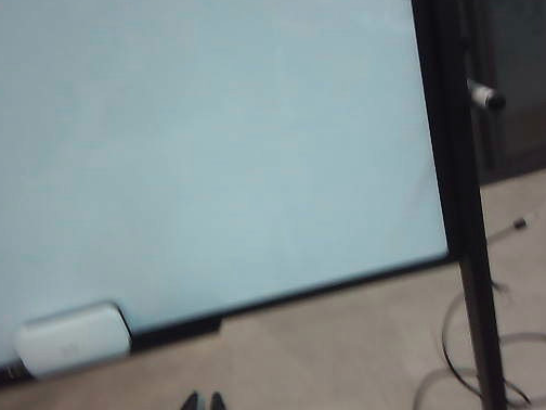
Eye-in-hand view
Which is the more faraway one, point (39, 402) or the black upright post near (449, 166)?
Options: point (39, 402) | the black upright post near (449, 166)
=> point (39, 402)
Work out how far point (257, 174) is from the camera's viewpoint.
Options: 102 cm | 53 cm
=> 53 cm
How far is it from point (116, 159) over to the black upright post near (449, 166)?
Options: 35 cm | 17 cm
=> 35 cm
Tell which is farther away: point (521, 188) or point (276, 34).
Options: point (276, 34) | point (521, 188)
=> point (521, 188)
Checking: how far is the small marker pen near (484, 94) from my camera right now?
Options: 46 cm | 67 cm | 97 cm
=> 46 cm
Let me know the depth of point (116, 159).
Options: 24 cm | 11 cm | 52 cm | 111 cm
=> 52 cm
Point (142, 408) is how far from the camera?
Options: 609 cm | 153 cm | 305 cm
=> 153 cm
